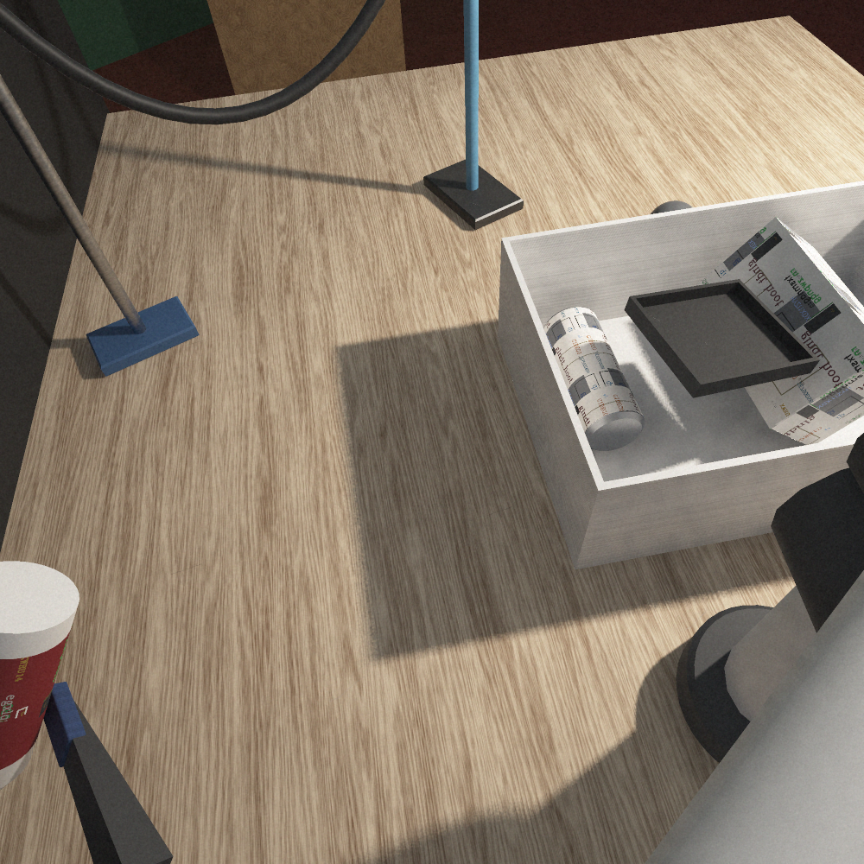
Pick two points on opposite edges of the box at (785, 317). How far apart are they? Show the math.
Physical size: about 17.6 cm
Opposite edges: (742, 246), (850, 422)
Apparent size = sqrt((850 - 742)^2 + (422 - 246)^2) = 206 px
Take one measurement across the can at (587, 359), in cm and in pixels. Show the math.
Physical size: about 13.7 cm
Opposite edges: (567, 308), (622, 446)
Apparent size = sqrt((622 - 567)^2 + (446 - 308)^2) = 149 px
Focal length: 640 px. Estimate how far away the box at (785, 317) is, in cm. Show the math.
Depth = focal length * physical size / apparent size = 640 * 17.6 / 206 = 54.7 cm
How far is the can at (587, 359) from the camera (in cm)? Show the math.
Depth = focal length * physical size / apparent size = 640 * 13.7 / 149 = 58.8 cm
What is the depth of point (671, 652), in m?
0.461
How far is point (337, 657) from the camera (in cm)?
47.2
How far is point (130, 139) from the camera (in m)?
0.925
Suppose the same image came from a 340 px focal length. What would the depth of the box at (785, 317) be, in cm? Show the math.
Depth = focal length * physical size / apparent size = 340 * 17.6 / 206 = 29.0 cm
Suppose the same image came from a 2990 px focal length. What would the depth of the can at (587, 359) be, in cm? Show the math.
Depth = focal length * physical size / apparent size = 2990 * 13.7 / 149 = 274.9 cm
